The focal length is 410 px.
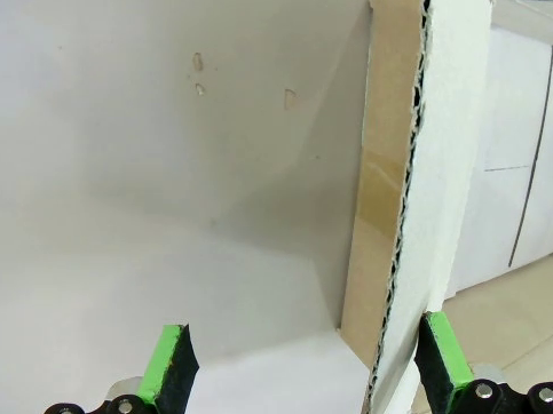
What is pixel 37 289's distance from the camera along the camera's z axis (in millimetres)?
211

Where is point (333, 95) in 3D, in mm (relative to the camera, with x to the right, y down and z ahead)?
(35, -69, 247)

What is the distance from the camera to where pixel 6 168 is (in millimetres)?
183

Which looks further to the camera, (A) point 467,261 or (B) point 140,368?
(A) point 467,261

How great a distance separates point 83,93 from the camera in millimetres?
188

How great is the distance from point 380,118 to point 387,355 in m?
0.163

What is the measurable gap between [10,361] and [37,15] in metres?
0.208

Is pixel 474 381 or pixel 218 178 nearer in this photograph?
pixel 474 381

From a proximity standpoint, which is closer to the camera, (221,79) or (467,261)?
(221,79)

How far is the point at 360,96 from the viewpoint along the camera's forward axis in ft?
0.836

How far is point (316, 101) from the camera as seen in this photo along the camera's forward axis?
24.3cm

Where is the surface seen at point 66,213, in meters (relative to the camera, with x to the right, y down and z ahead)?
(-0.114, 0.003, 0.205)

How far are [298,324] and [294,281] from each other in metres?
0.040

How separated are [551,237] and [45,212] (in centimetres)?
51.4

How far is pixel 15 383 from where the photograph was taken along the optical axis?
222mm

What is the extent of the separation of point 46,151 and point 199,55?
95 mm

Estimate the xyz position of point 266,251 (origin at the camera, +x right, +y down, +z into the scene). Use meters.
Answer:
(-0.007, 0.029, 0.267)

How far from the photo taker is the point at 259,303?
0.919 feet

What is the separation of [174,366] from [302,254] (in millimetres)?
171

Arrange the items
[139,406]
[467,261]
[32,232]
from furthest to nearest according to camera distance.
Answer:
[467,261] > [32,232] > [139,406]

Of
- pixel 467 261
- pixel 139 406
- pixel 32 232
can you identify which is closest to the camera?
pixel 139 406

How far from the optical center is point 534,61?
12.28 inches

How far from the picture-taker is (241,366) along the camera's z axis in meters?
0.295
